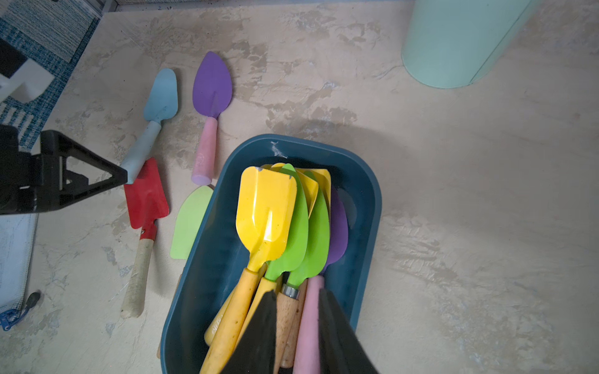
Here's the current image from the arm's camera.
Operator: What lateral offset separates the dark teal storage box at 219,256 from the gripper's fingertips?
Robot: 0.091 meters to the left, roughly.
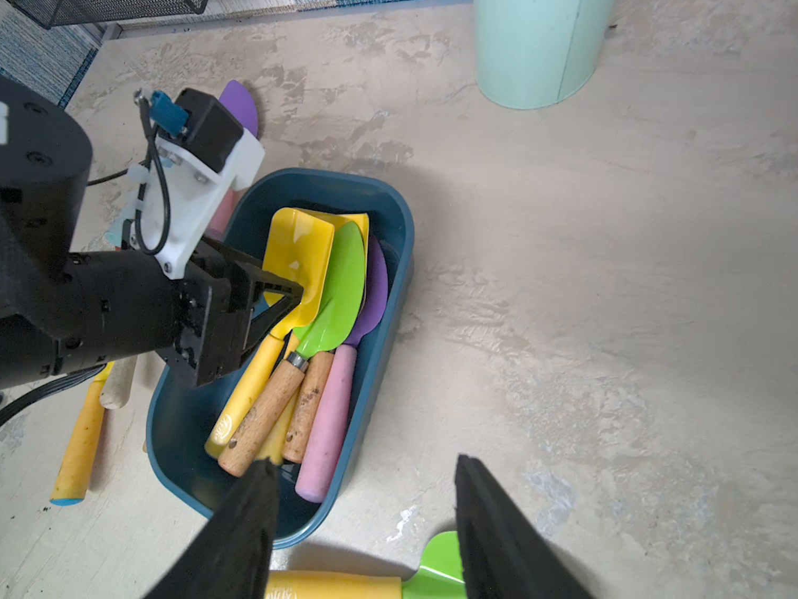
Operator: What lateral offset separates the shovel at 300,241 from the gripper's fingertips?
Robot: 0.052 meters to the left, roughly.
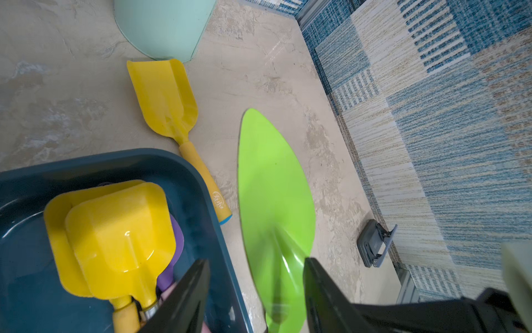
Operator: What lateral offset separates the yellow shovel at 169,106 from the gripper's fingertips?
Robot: 0.110 meters to the left, roughly.
